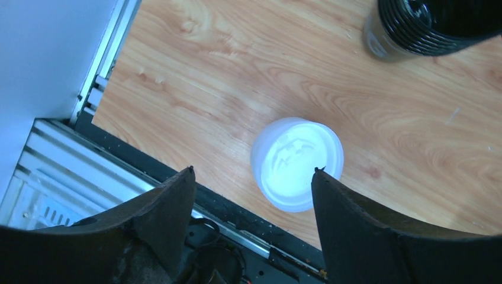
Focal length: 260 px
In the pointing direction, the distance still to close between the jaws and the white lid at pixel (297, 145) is 0.077 m.
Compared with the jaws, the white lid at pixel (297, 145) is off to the right.
